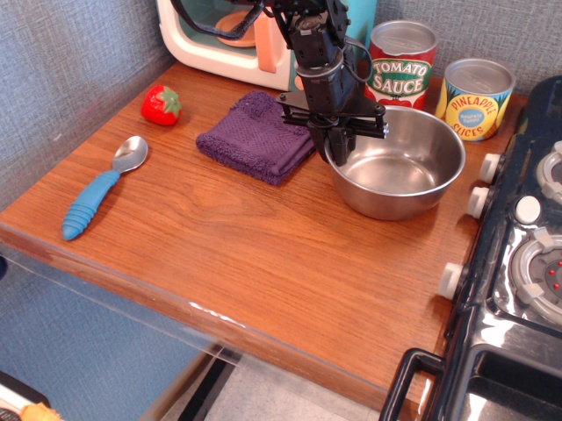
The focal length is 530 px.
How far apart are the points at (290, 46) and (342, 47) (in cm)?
4.4
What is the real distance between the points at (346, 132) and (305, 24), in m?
0.10
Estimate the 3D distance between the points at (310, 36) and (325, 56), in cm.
2.0
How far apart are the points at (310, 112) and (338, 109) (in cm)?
3.4
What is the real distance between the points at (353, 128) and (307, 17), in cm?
10.4
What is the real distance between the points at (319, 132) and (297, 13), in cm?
10.5
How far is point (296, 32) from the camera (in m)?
0.40
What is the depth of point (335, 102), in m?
0.45
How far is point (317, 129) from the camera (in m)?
0.47
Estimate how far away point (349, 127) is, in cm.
46.8
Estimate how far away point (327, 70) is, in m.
0.42
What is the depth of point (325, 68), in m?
0.42
